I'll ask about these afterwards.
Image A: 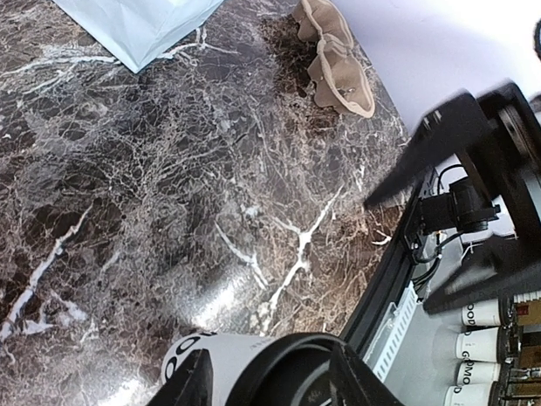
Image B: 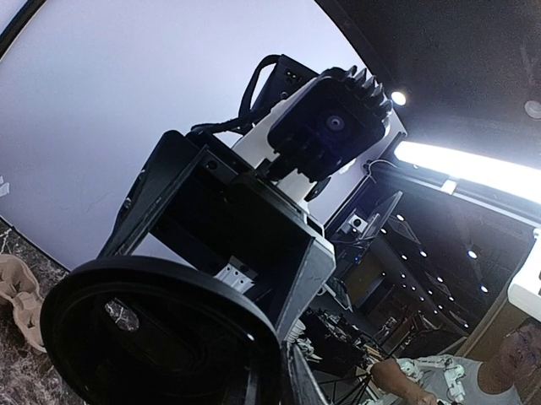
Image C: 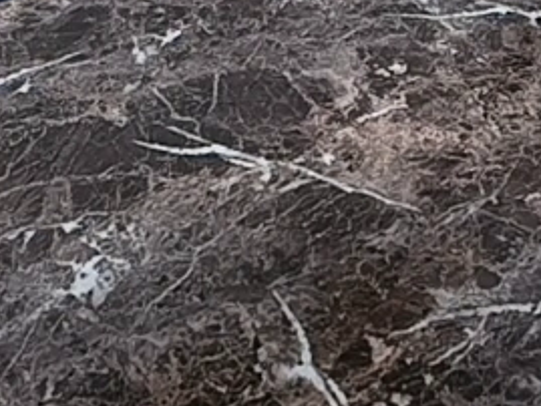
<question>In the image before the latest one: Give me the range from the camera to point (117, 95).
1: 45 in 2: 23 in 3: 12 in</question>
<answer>2</answer>
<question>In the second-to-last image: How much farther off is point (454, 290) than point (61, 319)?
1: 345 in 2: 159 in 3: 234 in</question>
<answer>2</answer>
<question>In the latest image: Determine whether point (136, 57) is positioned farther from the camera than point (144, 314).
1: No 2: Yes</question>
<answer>2</answer>
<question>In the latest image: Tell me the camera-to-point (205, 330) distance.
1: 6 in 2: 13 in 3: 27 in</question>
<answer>2</answer>
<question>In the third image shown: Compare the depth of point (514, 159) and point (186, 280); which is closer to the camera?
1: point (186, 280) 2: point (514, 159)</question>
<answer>1</answer>
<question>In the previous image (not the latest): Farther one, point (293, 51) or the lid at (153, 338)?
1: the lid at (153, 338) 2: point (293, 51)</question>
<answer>2</answer>
